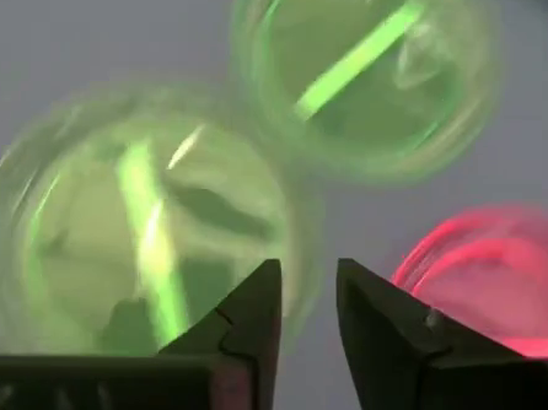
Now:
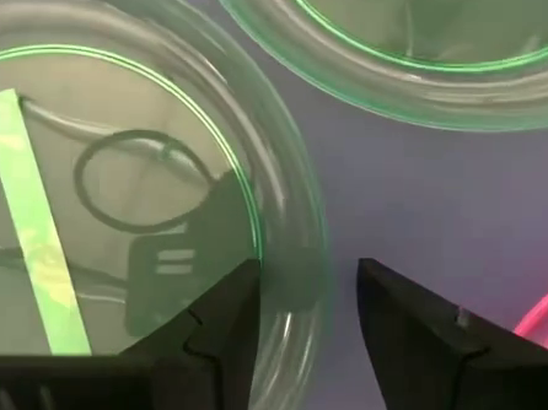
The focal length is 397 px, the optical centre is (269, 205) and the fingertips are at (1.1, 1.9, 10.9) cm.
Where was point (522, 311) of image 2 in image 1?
[396, 268]
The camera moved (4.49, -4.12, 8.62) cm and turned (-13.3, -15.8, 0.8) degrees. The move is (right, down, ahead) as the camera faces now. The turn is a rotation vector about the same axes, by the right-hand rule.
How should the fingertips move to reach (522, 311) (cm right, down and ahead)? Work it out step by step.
Same point in image 1: (396, 268)
Lens distortion: small
Without the rotation = (396, 268) rotated by (13.3, 15.8, -0.8) degrees = (531, 174)
Parallax in y = 174 - 311 = -137 px
Pixels from centre = 174 - 205 = -31 px
Depth = (focal length * move down - pixels from centre * move ahead) / parallax = (397 * (-4.12) - (-31) * 8.62) / (-137) = (-1635.64 - (-267.22)) / (-137) = -1368.42 / (-137) = 10.0 cm
Right of the camera = (x - centre x) * depth / focal length = (522 - 269) * 10.0 / 397 = 6.4 cm
Down from the camera = (y - centre y) * depth / focal length = (311 - 205) * 10.0 / 397 = 2.7 cm
Offset = (right, down, depth) - fingertips = (6.4, 2.7, 10.0) - (1.1, 1.9, 10.9) = (5.3, 0.8, -0.9) cm
Between the fingers? no
